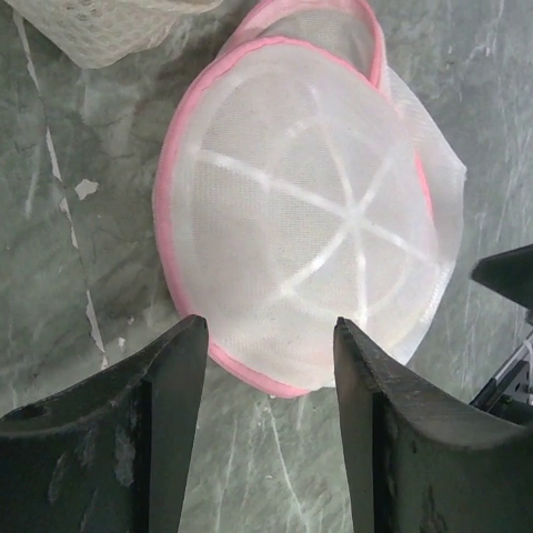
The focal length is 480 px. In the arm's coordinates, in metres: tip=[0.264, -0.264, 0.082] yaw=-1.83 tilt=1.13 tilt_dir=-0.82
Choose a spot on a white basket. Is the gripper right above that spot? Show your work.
White basket: pixel (101, 30)
Where the gripper would land: (145, 308)
Gap right in the picture ≈ -0.034 m
Gap up in the picture ≈ 0.092 m
Picture right, in the arm's axes = (cos(yaw), sin(yaw)) = (cos(-1.83), sin(-1.83)) = (-0.256, -0.967)
Picture up, in the arm's axes = (-sin(yaw), cos(yaw)) = (0.967, -0.256)
Move = gap right · picture right + gap up · picture up = -0.034 · (-0.256, -0.967) + 0.092 · (0.967, -0.256) = (0.098, 0.009) m
New position = tip + move = (0.264, -0.264) + (0.098, 0.009) = (0.362, -0.255) m
Length of the move = √(0.098² + 0.009²) = 0.098 m
Lined up (within 0.02 m)? 0.098 ≥ 0.02, so no
